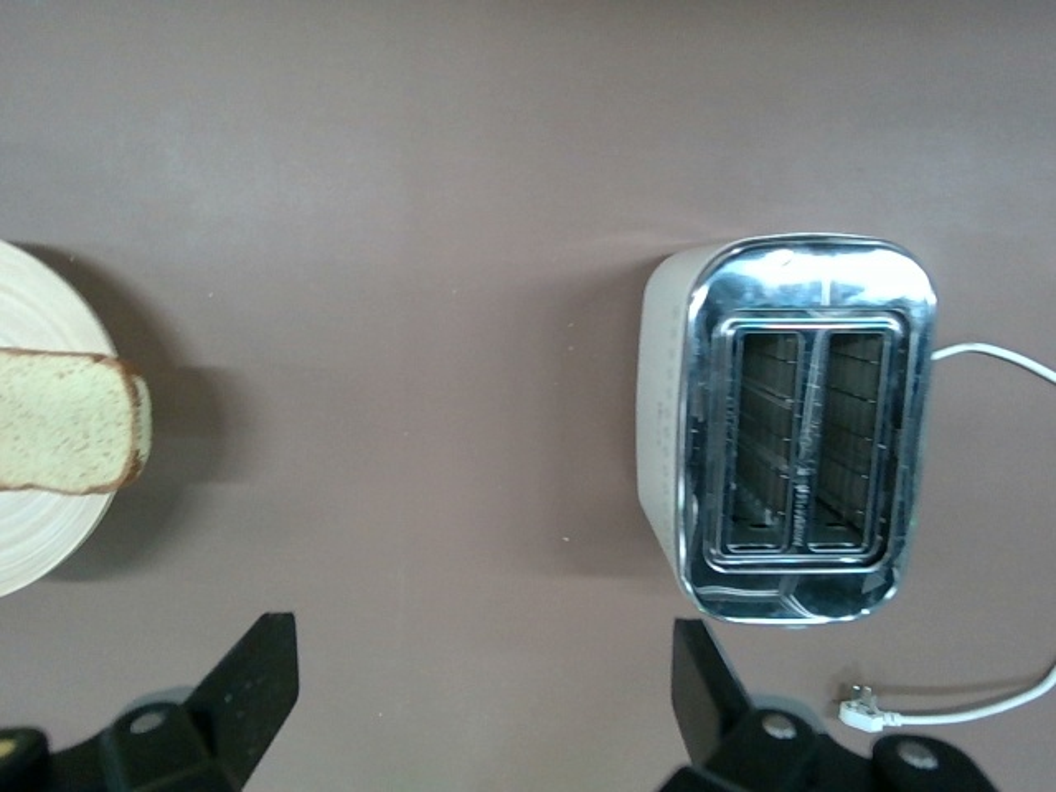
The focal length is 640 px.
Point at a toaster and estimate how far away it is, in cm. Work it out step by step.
Position in the image: (809, 431)
Edges: (770, 621), (792, 237)
Size in the image = sqrt((792 - 770)^2 + (621 - 237)^2) = 385 px
Actual size: about 24.4 cm
Distance = focal length * actual size / size in the image = 640 * 24.4 / 385 = 40.6 cm
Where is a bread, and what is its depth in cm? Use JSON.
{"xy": [65, 421], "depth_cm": 53.5}
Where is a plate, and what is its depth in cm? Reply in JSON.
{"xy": [35, 528], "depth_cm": 56.7}
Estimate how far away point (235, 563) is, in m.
0.599
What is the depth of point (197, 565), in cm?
60.0
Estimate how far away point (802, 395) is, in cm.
39.2
